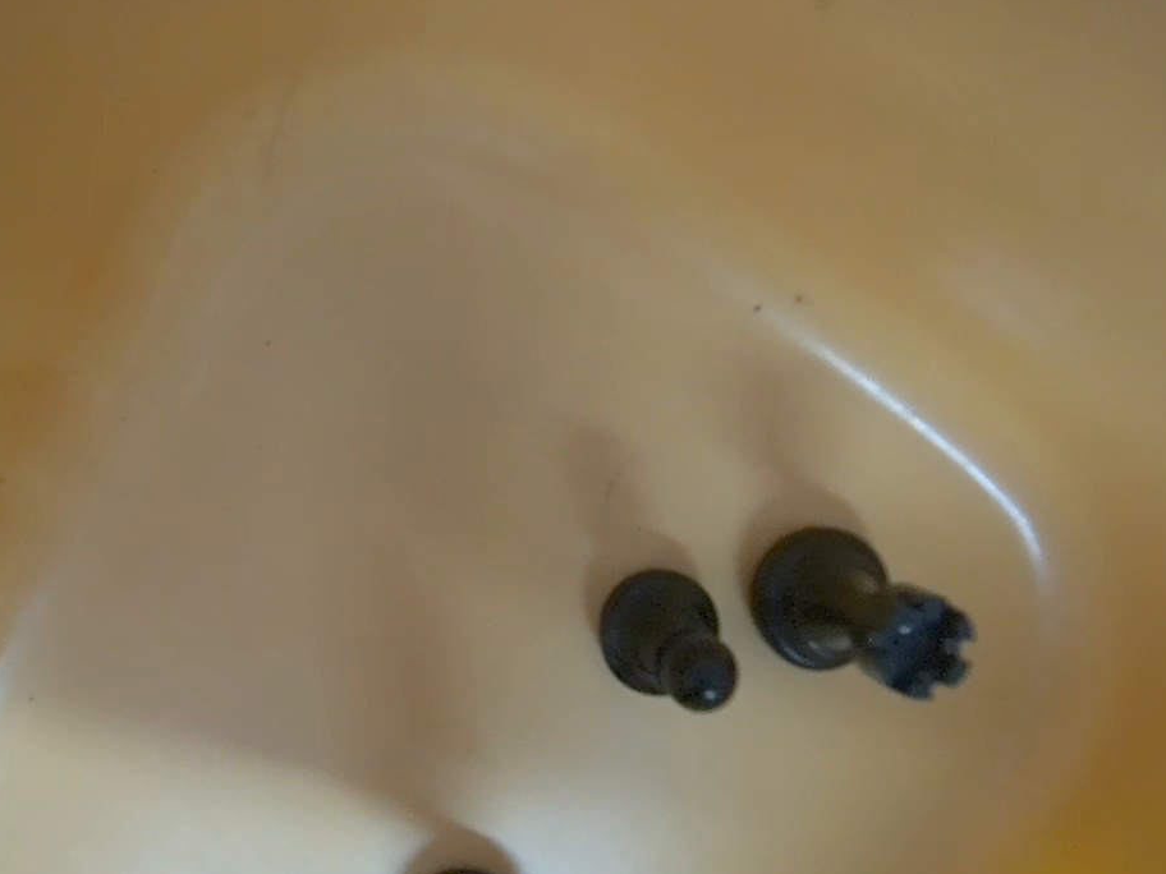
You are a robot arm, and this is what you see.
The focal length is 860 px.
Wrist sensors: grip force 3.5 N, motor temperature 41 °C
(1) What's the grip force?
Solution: 3.5 N
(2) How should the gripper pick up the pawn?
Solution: Gently, around its narrow neck.
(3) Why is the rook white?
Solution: The rook isn't white; it's black.
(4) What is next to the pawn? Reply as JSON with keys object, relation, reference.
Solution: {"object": "rook", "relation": "next to", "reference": "pawn"}
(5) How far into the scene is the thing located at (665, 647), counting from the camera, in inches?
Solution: 4.0
